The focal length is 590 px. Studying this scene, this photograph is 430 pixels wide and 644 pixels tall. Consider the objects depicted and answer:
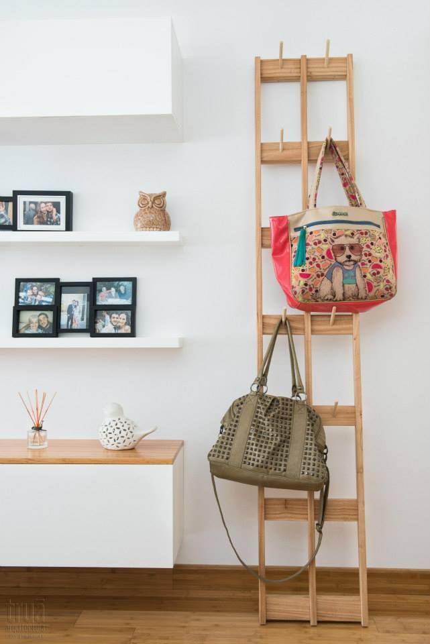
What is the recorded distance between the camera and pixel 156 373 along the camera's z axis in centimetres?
234

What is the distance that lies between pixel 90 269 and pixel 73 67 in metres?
0.74

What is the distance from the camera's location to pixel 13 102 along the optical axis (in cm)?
210

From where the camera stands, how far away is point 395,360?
7.57 ft

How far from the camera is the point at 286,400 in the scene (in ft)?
6.91

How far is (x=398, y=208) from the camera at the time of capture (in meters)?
2.31

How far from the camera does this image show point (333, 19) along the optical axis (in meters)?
2.33

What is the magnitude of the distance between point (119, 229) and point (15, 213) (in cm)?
40

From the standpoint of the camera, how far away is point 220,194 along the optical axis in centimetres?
234

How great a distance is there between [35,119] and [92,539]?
148cm

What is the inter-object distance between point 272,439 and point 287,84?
138 cm

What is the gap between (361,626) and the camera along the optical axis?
82.7 inches

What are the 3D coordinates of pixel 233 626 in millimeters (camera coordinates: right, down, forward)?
(67, 1080, 2102)

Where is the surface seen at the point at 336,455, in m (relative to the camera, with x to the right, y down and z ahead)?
(0.47, 0.52, 2.29)

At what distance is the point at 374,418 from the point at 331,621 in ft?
2.46

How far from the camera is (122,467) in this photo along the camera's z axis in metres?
2.01

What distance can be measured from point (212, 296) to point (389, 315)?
2.29ft

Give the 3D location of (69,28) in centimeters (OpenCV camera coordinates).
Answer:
(-52, -105, 212)
